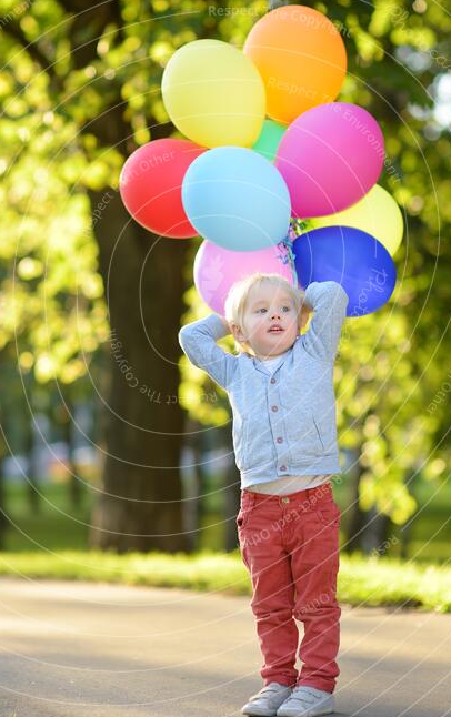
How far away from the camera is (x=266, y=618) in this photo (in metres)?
4.48

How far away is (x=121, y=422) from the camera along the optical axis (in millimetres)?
10624

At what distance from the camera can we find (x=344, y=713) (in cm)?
435

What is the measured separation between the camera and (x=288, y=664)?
4.47m

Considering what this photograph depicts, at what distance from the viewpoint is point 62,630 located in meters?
6.20

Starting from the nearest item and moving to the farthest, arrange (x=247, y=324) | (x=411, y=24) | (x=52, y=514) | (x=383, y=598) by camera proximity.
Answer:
(x=247, y=324)
(x=383, y=598)
(x=411, y=24)
(x=52, y=514)

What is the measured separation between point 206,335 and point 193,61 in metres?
1.16

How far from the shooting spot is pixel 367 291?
4821 mm

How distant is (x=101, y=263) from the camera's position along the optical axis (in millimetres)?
10466

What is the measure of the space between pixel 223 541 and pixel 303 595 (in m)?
17.0

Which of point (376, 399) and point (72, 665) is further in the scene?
point (376, 399)

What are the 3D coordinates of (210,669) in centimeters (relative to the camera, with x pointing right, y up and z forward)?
(-6, -129, 508)

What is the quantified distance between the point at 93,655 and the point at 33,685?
659 mm

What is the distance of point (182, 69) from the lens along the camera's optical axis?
4983 millimetres

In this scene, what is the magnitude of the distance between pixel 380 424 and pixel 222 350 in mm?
8229

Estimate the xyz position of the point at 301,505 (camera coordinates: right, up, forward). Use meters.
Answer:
(0.27, -0.53, 4.38)

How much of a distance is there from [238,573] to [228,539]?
10630 mm

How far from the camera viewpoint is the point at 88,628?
629 centimetres

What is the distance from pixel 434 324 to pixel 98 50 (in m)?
4.17

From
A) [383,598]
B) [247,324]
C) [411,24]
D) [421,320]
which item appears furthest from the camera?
[421,320]

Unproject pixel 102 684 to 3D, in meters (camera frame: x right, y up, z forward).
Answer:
(-0.48, -1.29, 4.83)

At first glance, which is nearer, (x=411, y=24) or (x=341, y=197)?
(x=341, y=197)

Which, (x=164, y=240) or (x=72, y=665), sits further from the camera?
(x=164, y=240)
